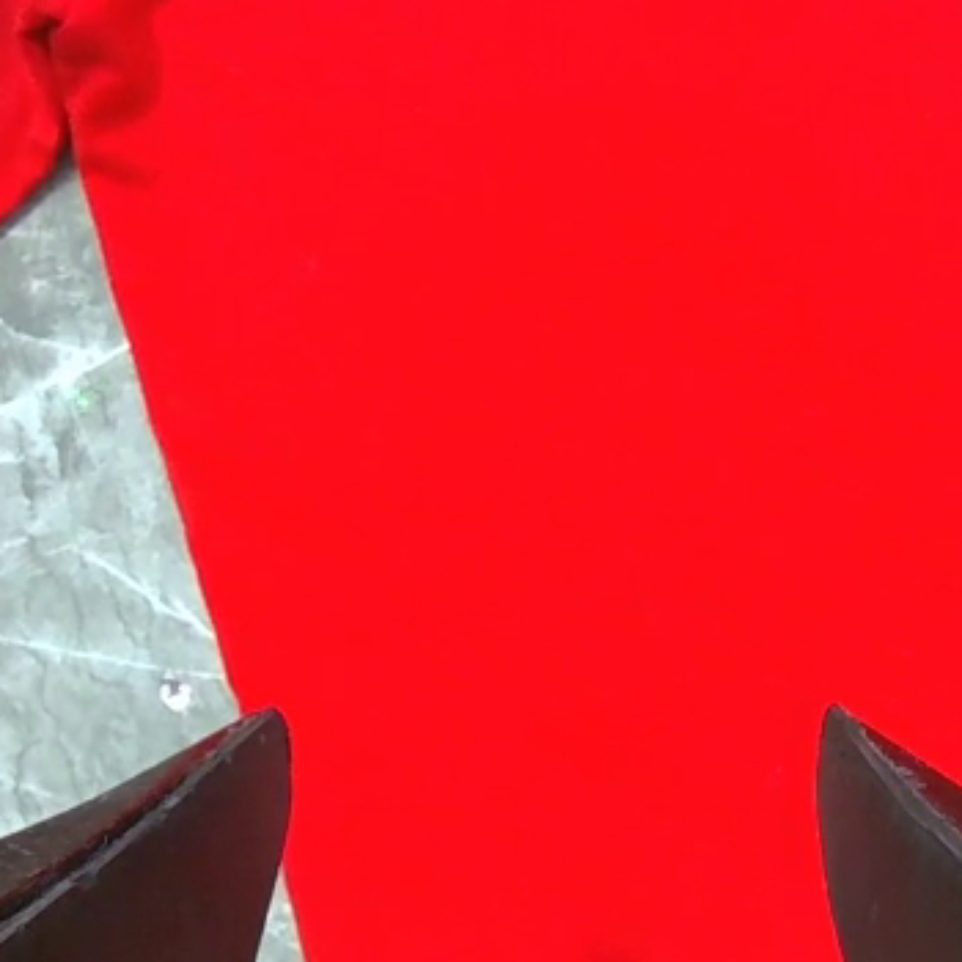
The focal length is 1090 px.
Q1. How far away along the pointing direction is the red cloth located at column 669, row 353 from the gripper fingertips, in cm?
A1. 12.8 cm

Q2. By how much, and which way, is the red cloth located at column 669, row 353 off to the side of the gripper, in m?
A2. 0.024 m right

